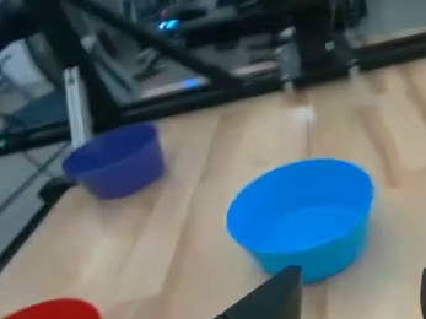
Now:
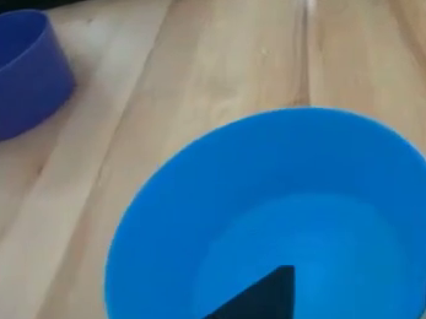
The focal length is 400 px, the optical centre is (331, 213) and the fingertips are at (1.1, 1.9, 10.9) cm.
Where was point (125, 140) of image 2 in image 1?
[203, 192]
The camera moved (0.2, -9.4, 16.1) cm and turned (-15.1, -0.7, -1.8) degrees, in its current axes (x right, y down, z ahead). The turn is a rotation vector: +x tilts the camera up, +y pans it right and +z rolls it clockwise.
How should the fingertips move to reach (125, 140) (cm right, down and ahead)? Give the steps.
Same point in image 1: (203, 192)
Lens distortion: small
With the camera's turn undone = (203, 192) rotated by (15.1, 0.7, 1.8) degrees = (204, 78)
Shift in x = 204 - 125 = 79 px
Pixels from centre = 204 - 331 = -127 px
Depth = (focal length * move right - pixels from centre * move ahead) / shift = (400 * 0.2 - (-127) * 16.1) / 79 = (80 - (-2044.7)) / 79 = 2124.7 / 79 = 26.9 cm
Right of the camera = (x - centre x) * depth / focal length = (125 - 331) * 26.9 / 400 = -13.9 cm
Down from the camera = (y - centre y) * depth / focal length = (140 - 213) * 26.9 / 400 = -4.9 cm
From the fingertips = (right, down, depth) - fingertips = (-13.9, -4.9, 26.9) - (1.1, 1.9, 10.9) = (-15.0, -6.8, 16.0) cm
If I closed now, would that point be between the fingertips? no
